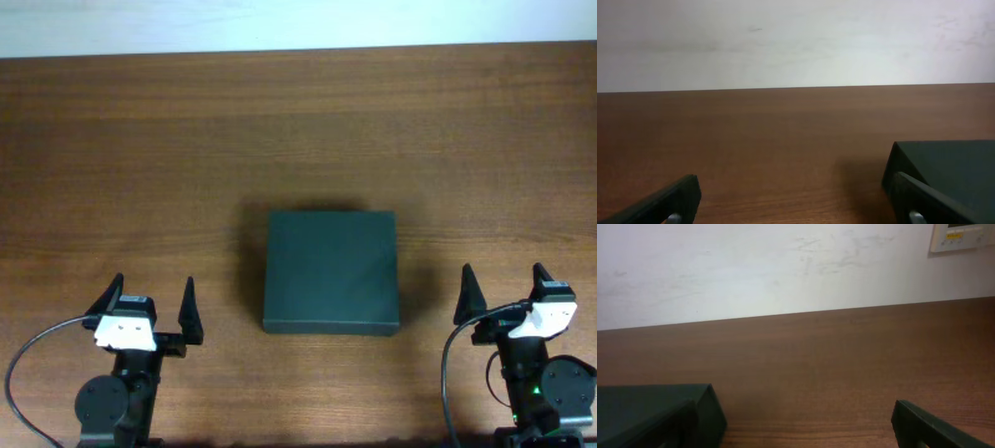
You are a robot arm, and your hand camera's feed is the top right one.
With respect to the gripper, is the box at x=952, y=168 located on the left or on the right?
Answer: right
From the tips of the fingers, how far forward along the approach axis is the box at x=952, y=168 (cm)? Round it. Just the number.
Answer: 11
